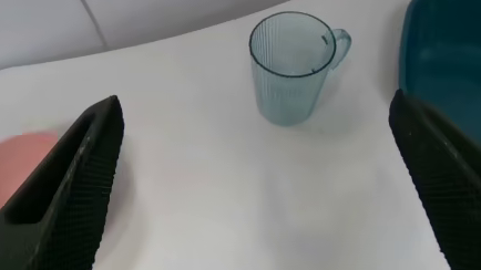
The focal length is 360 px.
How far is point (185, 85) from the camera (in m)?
0.47
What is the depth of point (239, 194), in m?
0.39
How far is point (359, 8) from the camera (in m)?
0.51
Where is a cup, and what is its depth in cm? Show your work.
Location: (297, 48)
Endpoints: (259, 109), (315, 16)
Span in the image = √((315 − 259)² + (109 − 16)²) = 109 px
True span ≈ 11.8 cm
Distance from the camera = focal length × true span / span in the image = 360 × 11.8 / 109 = 39.0 cm
